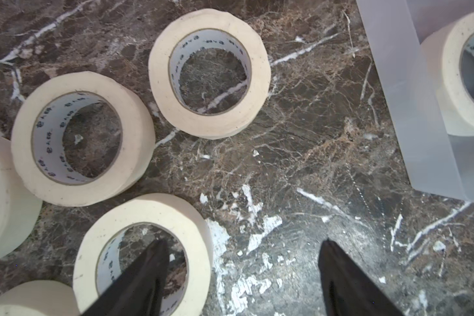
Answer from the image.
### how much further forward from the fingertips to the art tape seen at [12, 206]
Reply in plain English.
Around 3.2 inches to go.

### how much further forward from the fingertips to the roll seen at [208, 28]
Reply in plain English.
Around 6.7 inches to go.

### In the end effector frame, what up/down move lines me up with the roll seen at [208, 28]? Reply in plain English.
2.8 inches up.

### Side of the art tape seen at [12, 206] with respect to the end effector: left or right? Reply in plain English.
Confirmed: left.

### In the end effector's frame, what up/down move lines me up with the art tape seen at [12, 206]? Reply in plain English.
It's 2.3 inches down.

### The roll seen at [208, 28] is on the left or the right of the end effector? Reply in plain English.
Left, no doubt.

